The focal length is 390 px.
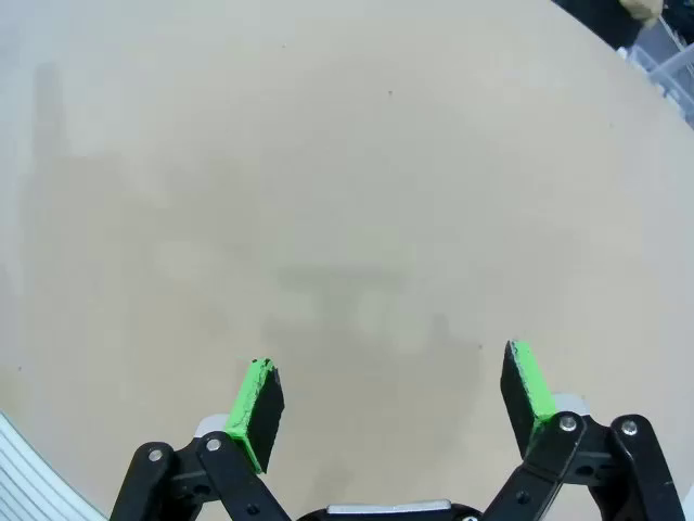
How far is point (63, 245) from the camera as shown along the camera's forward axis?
9.57 inches

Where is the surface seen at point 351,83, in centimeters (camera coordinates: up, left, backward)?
(13.8, -0.3, -27.1)

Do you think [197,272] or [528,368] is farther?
[197,272]

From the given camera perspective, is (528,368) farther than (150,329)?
No

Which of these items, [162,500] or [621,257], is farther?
[621,257]

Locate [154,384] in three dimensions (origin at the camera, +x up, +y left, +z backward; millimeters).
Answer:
(-79, 132, -239)

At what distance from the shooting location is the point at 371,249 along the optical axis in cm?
25.9

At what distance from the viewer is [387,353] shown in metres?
0.253

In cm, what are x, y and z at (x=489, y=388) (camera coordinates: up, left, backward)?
(-8.4, -9.9, -25.5)

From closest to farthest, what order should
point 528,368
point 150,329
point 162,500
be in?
1. point 162,500
2. point 528,368
3. point 150,329

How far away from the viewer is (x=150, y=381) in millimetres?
239

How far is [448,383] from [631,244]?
0.658 ft

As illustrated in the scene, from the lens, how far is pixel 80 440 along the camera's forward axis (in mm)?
229

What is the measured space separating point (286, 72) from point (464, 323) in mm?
224

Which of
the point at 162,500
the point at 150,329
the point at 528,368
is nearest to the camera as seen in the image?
the point at 162,500

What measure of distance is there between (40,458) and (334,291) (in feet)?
0.927

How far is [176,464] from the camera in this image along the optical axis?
90 mm

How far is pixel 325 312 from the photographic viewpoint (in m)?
0.252

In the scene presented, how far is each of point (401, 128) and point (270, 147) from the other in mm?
94

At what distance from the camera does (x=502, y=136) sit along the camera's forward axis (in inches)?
10.80

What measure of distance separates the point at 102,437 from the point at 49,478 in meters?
0.081

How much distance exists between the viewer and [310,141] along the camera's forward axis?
26.4cm

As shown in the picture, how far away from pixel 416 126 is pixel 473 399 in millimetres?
198
